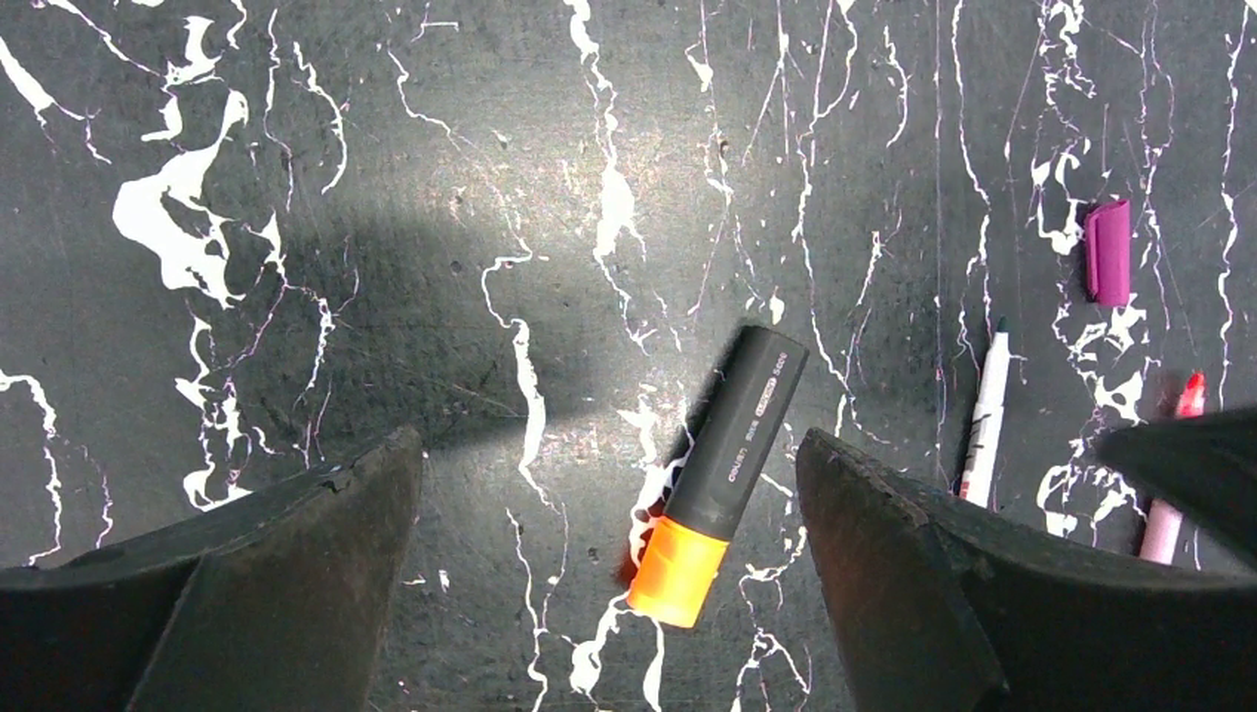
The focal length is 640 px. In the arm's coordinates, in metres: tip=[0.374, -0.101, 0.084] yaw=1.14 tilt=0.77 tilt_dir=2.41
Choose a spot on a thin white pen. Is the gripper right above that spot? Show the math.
Thin white pen: at (987, 408)
Where the gripper would land: (554, 387)
Offset right in the picture ≈ 0.174 m
Offset up in the picture ≈ -0.017 m
Picture right, in the arm's axes = (cos(yaw), sin(yaw)) = (cos(1.14), sin(1.14)) = (0.418, 0.909)
Picture up, in the arm's axes = (-sin(yaw), cos(yaw)) = (-0.909, 0.418)
Move = offset right × picture right + offset up × picture up = 0.174 × (0.418, 0.909) + (-0.017) × (-0.909, 0.418) = (0.088, 0.151) m
Goal = tip + move = (0.374, -0.101) + (0.088, 0.151) = (0.462, 0.050) m
Distance to move = √(0.088² + 0.151²) = 0.175 m
Lined up (within 0.02 m)? 0.175 ≥ 0.02, so no
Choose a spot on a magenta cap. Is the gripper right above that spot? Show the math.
Magenta cap: at (1106, 229)
Where the gripper would land: (554, 387)
Offset right in the picture ≈ 0.221 m
Offset up in the picture ≈ 0.054 m
Picture right, in the arm's axes = (cos(yaw), sin(yaw)) = (cos(1.14), sin(1.14)) = (0.418, 0.909)
Picture up, in the arm's axes = (-sin(yaw), cos(yaw)) = (-0.909, 0.418)
Move = offset right × picture right + offset up × picture up = 0.221 × (0.418, 0.909) + 0.054 × (-0.909, 0.418) = (0.043, 0.223) m
Goal = tip + move = (0.374, -0.101) + (0.043, 0.223) = (0.417, 0.122) m
Distance to move = √(0.043² + 0.223²) = 0.227 m
Lined up (within 0.02 m)? 0.227 ≥ 0.02, so no
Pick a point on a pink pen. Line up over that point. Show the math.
Pink pen: at (1153, 533)
Where the gripper would land: (554, 387)
Offset right in the picture ≈ 0.284 m
Offset up in the picture ≈ -0.085 m
Picture right, in the arm's axes = (cos(yaw), sin(yaw)) = (cos(1.14), sin(1.14)) = (0.418, 0.909)
Picture up, in the arm's axes = (-sin(yaw), cos(yaw)) = (-0.909, 0.418)
Move = offset right × picture right + offset up × picture up = 0.284 × (0.418, 0.909) + (-0.085) × (-0.909, 0.418) = (0.196, 0.223) m
Goal = tip + move = (0.374, -0.101) + (0.196, 0.223) = (0.570, 0.122) m
Distance to move = √(0.196² + 0.223²) = 0.297 m
Lined up to begin with (within 0.02 m)? 0.297 ≥ 0.02, so no
